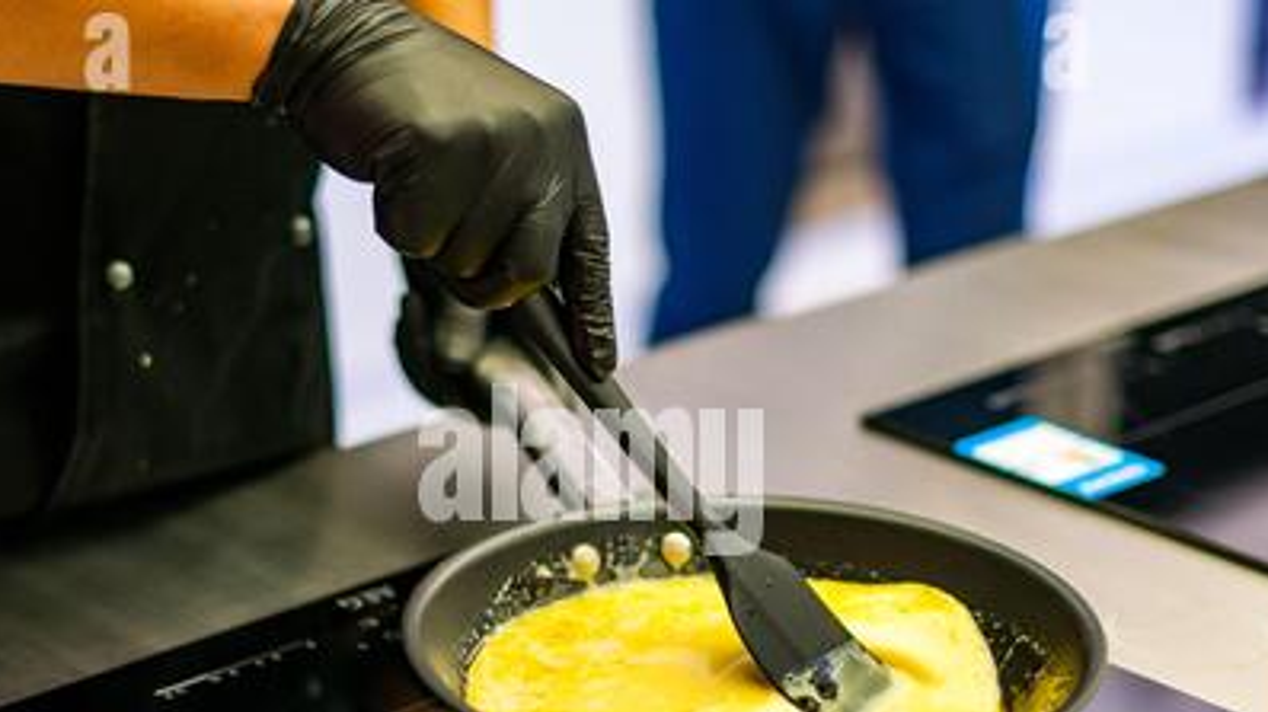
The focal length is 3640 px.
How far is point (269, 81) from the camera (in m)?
1.452
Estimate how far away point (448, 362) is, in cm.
169.3
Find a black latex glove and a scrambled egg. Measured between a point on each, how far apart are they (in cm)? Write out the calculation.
Black latex glove: pixel (442, 343), depth: about 169.1 cm
Scrambled egg: pixel (717, 697), depth: about 139.9 cm
Offset in the image plane: about 19.0 cm
Depth offset = 169.1 - 139.9 = 29.2 cm
Total distance = sqrt(offset in the image plane^2 + depth offset^2) = sqrt(19.0^2 + 29.2^2) = 34.8 cm
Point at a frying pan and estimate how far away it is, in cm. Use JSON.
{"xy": [819, 547], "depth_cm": 150.0}
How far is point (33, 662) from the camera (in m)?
1.520
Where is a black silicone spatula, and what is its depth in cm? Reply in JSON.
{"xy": [733, 560], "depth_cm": 141.9}
